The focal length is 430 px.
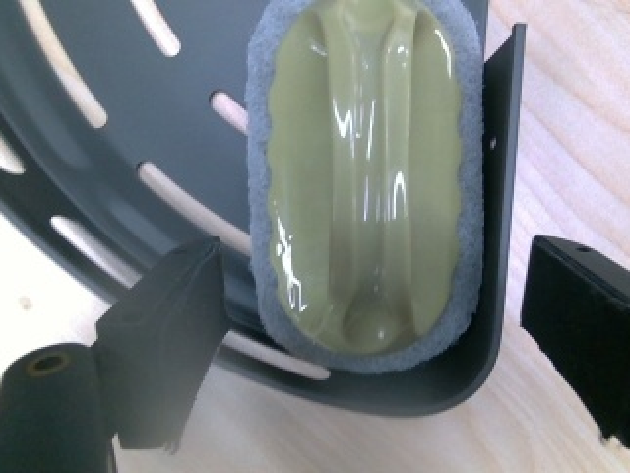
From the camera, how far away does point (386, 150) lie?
0.403 ft

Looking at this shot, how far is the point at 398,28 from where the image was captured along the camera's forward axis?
0.394 feet

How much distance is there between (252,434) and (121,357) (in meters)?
0.132

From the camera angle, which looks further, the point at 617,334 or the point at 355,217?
the point at 355,217

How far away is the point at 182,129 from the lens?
0.170 metres

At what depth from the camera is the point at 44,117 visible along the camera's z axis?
172 mm

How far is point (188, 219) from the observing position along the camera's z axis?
174 millimetres

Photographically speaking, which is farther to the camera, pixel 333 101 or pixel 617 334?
pixel 333 101

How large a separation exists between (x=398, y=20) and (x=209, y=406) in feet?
0.531

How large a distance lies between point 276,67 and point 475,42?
0.221 ft

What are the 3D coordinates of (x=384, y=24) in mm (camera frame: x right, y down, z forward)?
(20, -61, 121)

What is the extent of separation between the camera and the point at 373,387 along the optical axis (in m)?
0.149

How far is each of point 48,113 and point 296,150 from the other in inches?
4.29

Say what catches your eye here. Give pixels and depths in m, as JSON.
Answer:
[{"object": "scrubber", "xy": [363, 168], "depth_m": 0.124}, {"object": "tray wall", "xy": [503, 198], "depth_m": 0.128}]

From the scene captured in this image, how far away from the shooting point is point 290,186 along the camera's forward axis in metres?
0.133

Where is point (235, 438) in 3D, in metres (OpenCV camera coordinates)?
(-0.034, 0.086, 0.183)

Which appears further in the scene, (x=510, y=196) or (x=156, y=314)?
(x=510, y=196)

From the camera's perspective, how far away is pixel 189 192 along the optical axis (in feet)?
0.566
